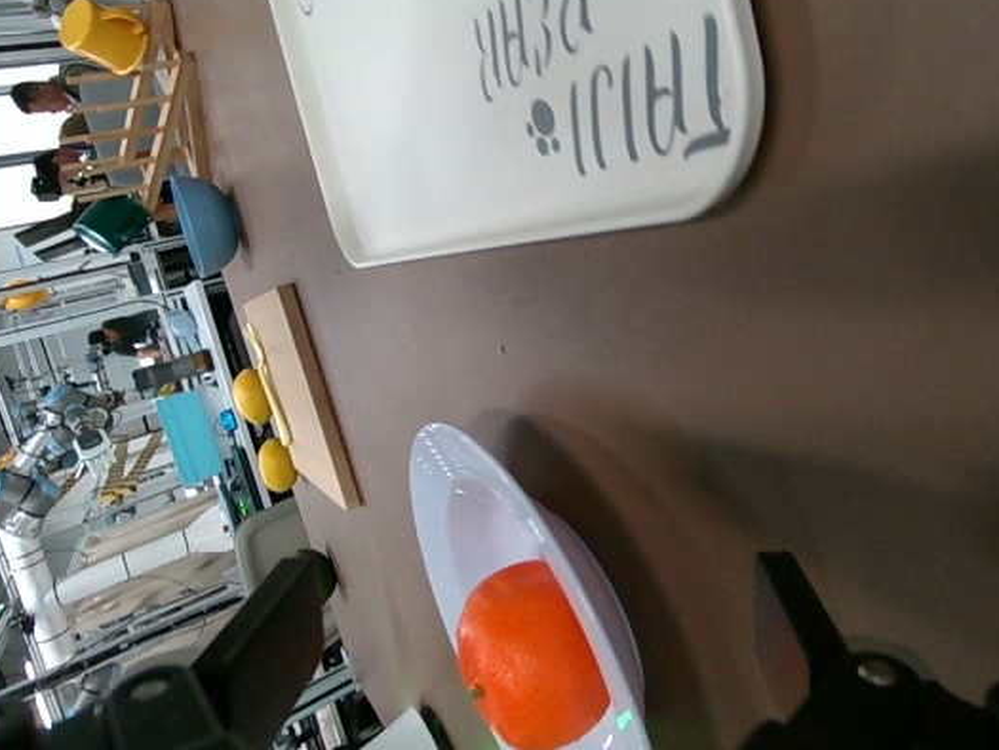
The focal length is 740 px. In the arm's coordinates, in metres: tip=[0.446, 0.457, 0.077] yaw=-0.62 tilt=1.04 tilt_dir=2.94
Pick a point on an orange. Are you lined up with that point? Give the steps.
Orange: pixel (528, 663)
Spot straight below the gripper: (780, 442)
Error right in the image ~ -0.069 m
Error up in the image ~ -0.133 m
Image right, in the arm's axes = (cos(yaw), sin(yaw)) = (cos(-0.62), sin(-0.62)) = (0.814, -0.581)
Image up, in the arm's axes = (-sin(yaw), cos(yaw)) = (0.581, 0.814)
Move = error right * image right + error up * image up = -0.069 * (0.814, -0.581) + (-0.133) * (0.581, 0.814) = (-0.133, -0.068) m
Target = tip + move = (0.446, 0.457) + (-0.133, -0.068) = (0.313, 0.389) m
Length of the move = sqrt((-0.133)**2 + (-0.068)**2) = 0.149 m
Lined up (within 0.02 m)? 0.149 >= 0.02, so no
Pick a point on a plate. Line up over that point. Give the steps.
Plate: pixel (480, 526)
Spot straight below the gripper: (780, 442)
Error right in the image ~ -0.166 m
Error up in the image ~ -0.153 m
Image right, in the arm's axes = (cos(yaw), sin(yaw)) = (cos(-0.62), sin(-0.62)) = (0.814, -0.581)
Image up, in the arm's axes = (-sin(yaw), cos(yaw)) = (0.581, 0.814)
Move = error right * image right + error up * image up = -0.166 * (0.814, -0.581) + (-0.153) * (0.581, 0.814) = (-0.224, -0.028) m
Target = tip + move = (0.446, 0.457) + (-0.224, -0.028) = (0.222, 0.429) m
Length of the move = sqrt((-0.224)**2 + (-0.028)**2) = 0.226 m
Lined up already (within 0.02 m)? 0.226 >= 0.02, so no
